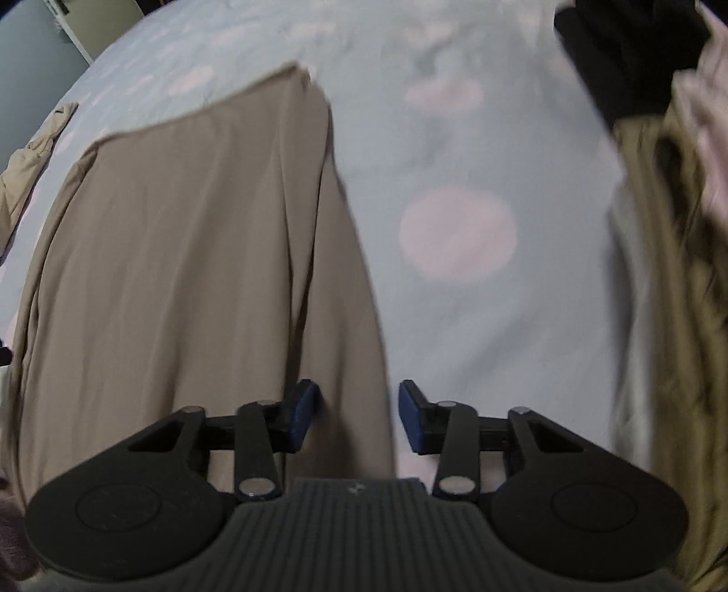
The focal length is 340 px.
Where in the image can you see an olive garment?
[673,274]

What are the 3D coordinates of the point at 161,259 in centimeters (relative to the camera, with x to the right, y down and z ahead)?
(-15.5, -3.7, 23.2)

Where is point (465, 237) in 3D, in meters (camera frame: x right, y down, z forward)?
(0.064, -0.042, 0.197)

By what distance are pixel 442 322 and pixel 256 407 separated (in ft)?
0.384

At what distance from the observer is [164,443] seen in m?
0.075

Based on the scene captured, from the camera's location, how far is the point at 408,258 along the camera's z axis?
198 millimetres

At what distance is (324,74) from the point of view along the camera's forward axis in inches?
11.54

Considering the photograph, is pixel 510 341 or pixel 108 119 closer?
pixel 510 341

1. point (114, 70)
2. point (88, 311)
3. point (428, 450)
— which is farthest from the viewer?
point (114, 70)

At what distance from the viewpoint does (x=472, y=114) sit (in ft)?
0.784

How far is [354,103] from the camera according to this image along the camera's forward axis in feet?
0.867

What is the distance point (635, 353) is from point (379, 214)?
0.172 meters

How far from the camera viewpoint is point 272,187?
233 millimetres

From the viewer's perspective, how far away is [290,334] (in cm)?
19.0

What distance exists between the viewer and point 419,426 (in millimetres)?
96

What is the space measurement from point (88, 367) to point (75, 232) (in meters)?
0.179

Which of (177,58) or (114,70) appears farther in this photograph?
(114,70)

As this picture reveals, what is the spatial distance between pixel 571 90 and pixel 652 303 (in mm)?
264
